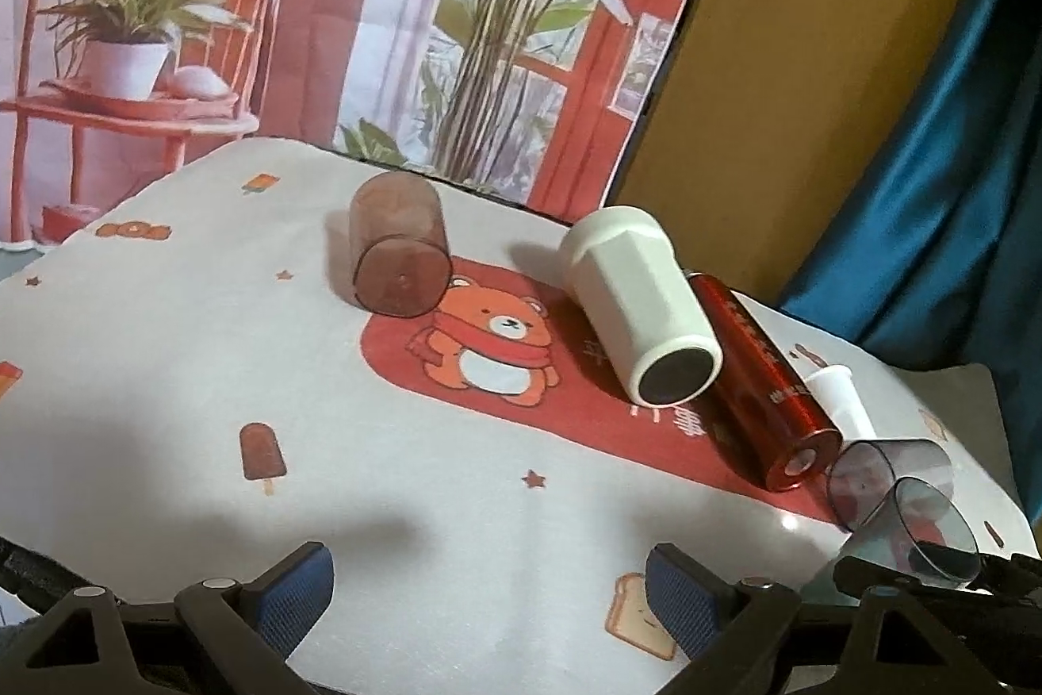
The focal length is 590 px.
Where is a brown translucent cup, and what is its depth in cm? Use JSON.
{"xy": [402, 266], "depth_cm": 36.1}
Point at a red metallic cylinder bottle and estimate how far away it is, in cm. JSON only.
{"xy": [794, 441], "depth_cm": 33.7}
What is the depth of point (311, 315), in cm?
36.1
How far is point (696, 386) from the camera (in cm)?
38.4
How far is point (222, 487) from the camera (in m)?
0.251
